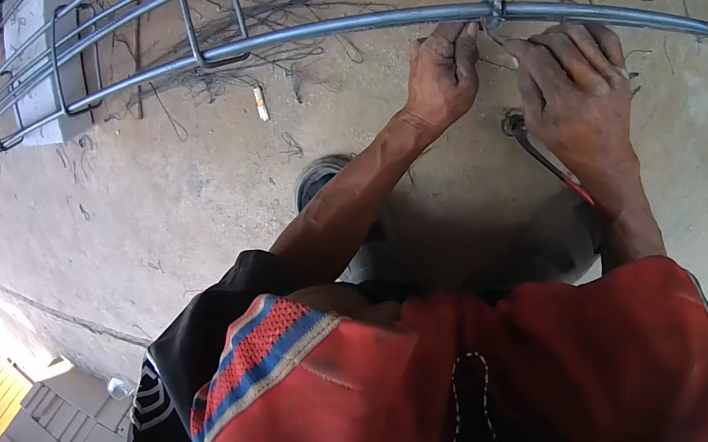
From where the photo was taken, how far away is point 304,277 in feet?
1.089

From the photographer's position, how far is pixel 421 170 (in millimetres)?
431

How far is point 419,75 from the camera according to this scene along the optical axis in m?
0.288

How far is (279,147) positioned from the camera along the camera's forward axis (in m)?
0.452

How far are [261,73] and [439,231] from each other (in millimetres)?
299

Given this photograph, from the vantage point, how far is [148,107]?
45.8 cm

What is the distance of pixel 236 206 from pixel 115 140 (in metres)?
0.256

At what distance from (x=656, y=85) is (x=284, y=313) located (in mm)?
473

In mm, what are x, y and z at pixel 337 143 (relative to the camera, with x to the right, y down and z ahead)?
(-21, -94, 433)

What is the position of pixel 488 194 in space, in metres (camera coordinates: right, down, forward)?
(0.170, -0.033, 0.434)

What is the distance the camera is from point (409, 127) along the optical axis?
31.2cm

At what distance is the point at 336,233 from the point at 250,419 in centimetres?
23.4

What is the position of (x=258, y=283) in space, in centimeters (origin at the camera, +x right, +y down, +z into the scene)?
(-8.4, 5.5, 30.5)

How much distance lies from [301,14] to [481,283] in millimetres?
381

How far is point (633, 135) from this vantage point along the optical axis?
339 millimetres

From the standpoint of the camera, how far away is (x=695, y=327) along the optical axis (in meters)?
0.093

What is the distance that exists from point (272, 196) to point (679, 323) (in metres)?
0.474

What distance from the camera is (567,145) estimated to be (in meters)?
0.207
